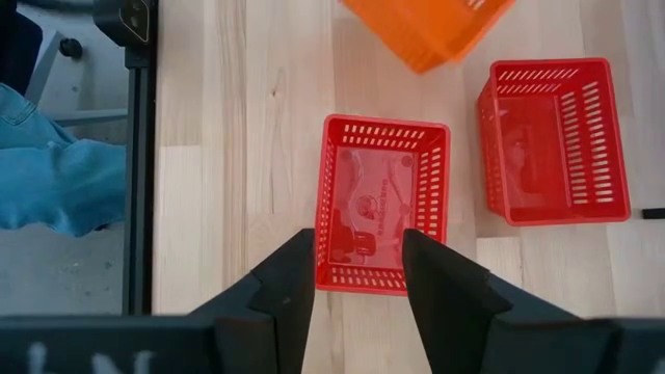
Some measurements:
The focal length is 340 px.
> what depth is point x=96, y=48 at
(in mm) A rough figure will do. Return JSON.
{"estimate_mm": 1131}
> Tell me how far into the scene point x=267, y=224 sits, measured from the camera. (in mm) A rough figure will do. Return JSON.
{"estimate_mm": 346}
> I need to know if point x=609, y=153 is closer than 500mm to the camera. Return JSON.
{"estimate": true}
